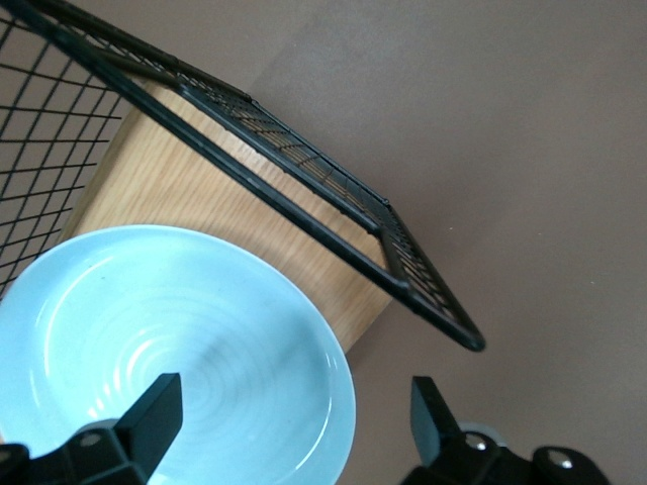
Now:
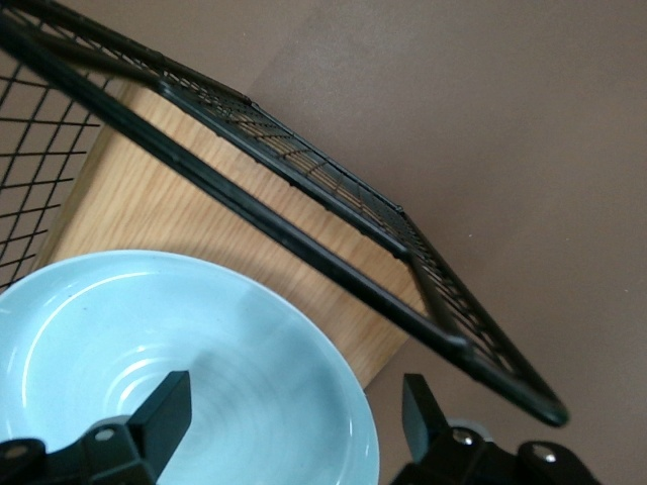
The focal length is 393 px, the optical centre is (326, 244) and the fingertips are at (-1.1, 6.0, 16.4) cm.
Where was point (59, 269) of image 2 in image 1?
[81, 242]
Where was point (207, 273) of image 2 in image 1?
[212, 247]
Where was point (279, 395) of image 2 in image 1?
[271, 360]
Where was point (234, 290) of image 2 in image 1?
[234, 262]
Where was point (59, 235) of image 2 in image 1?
[81, 214]
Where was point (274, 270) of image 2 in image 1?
[270, 246]
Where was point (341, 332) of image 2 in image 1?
[326, 303]
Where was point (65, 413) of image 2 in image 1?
[81, 371]
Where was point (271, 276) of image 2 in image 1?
[267, 251]
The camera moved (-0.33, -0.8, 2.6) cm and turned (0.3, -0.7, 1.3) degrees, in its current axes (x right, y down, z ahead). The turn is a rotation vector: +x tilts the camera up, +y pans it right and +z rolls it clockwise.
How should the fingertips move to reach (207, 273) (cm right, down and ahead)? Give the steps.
Match in image 1: (212, 247)
Lens distortion: small
With the camera's turn undone = (212, 247) rotated by (-0.3, 0.7, -1.3) degrees = (217, 252)
Disparity in y = 252 - 273 = -21 px
Pixels from centre = 252 - 244 = 8 px
Depth = (focal length * move down - pixels from centre * move ahead) / disparity = (393 * (-0.8) - 8 * 2.6) / (-21) = (-314.4 - 20.8) / (-21) = -335.2 / (-21) = 16.0 cm
Right of the camera = (x - centre x) * depth / focal length = (207 - 326) * 16.0 / 393 = -4.8 cm
Down from the camera = (y - centre y) * depth / focal length = (273 - 244) * 16.0 / 393 = 1.2 cm
Offset = (right, down, depth) - fingertips = (-4.8, 1.2, 16.0) - (-1.1, 6.0, 16.4) = (-3.7, -4.8, -0.4) cm
Between the fingers? no
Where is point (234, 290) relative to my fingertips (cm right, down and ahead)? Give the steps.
Match in image 1: (234, 262)
Lens distortion: small
With the camera's turn undone = (234, 262) rotated by (-0.3, 0.7, -1.3) degrees = (239, 266)
Disparity in y = 266 - 290 = -24 px
Pixels from centre = 266 - 244 = 22 px
Depth = (focal length * move down - pixels from centre * move ahead) / disparity = (393 * (-0.8) - 22 * 2.6) / (-24) = (-314.4 - 57.2) / (-24) = -371.6 / (-24) = 15.5 cm
Right of the camera = (x - centre x) * depth / focal length = (234 - 326) * 15.5 / 393 = -3.6 cm
Down from the camera = (y - centre y) * depth / focal length = (290 - 244) * 15.5 / 393 = 1.8 cm
Offset = (right, down, depth) - fingertips = (-3.6, 1.8, 15.5) - (-1.1, 6.0, 16.4) = (-2.5, -4.2, -0.9) cm
Between the fingers? no
